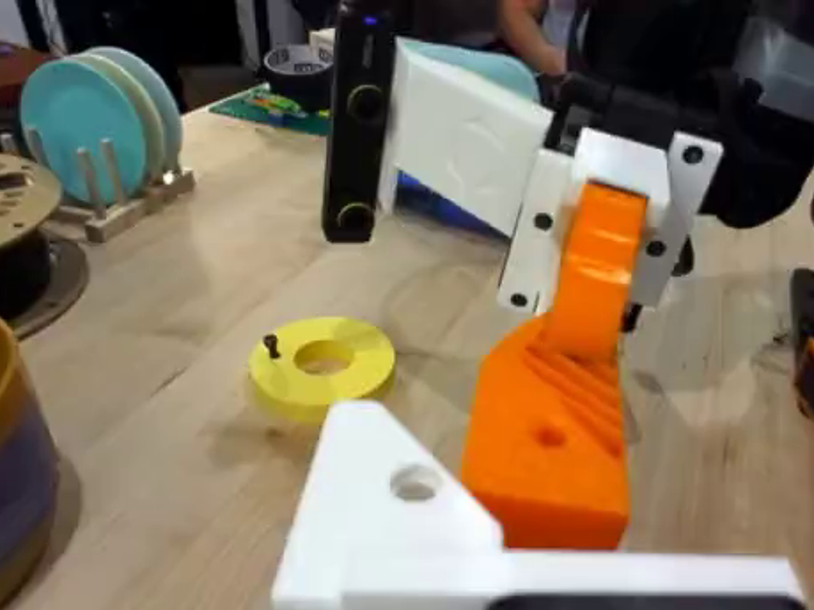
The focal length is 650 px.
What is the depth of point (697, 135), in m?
0.252
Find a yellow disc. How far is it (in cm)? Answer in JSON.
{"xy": [332, 366], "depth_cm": 42.6}
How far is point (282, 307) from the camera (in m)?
0.477
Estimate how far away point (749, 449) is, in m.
0.404
